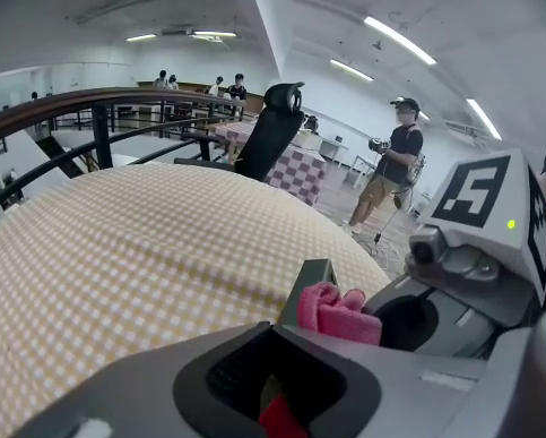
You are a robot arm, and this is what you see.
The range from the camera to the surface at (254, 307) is 20.9 cm.
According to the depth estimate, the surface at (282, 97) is 71.8 cm from the camera.
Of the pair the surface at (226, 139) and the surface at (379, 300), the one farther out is the surface at (226, 139).
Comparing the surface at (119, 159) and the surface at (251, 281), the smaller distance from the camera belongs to the surface at (251, 281).
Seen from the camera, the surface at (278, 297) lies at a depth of 23.3 cm.
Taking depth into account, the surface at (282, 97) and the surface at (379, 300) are 87.1 cm apart.
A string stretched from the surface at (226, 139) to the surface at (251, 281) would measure 121.0 cm.
